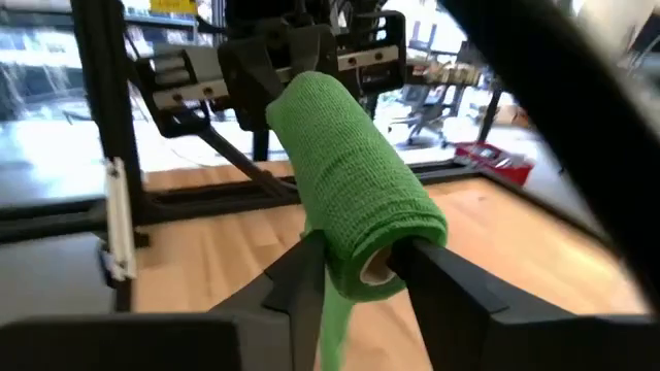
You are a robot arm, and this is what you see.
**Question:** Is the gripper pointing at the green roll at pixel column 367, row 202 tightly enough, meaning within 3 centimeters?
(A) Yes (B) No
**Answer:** (A) Yes

